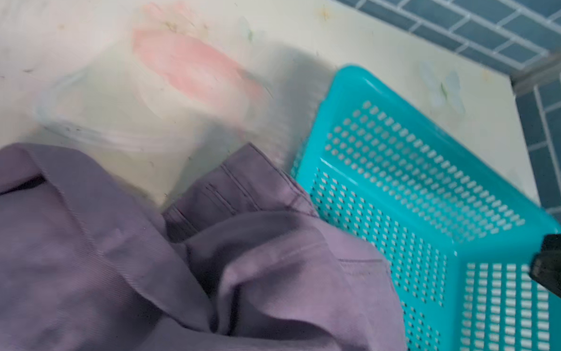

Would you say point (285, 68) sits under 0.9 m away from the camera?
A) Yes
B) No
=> A) Yes
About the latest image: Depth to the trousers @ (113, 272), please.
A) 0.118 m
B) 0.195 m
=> B) 0.195 m
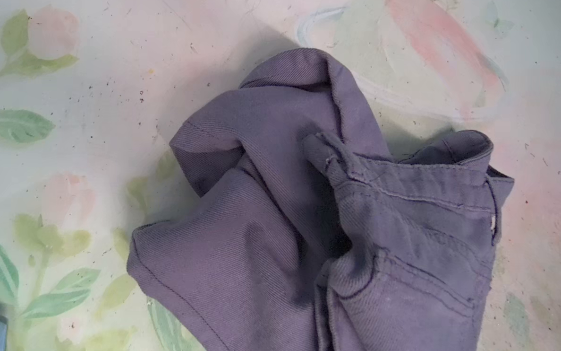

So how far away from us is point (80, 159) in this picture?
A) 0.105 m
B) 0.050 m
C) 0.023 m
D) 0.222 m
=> D) 0.222 m
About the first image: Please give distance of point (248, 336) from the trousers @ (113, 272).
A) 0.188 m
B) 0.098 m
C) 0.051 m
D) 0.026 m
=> B) 0.098 m
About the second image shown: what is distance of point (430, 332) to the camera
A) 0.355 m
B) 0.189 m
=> B) 0.189 m
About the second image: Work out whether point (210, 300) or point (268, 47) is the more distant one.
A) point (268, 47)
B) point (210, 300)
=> A) point (268, 47)
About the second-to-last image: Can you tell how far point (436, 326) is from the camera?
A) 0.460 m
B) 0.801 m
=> A) 0.460 m
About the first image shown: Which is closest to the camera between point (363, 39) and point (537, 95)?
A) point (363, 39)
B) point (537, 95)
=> A) point (363, 39)
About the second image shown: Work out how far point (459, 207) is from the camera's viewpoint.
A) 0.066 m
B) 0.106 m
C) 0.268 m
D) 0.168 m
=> C) 0.268 m
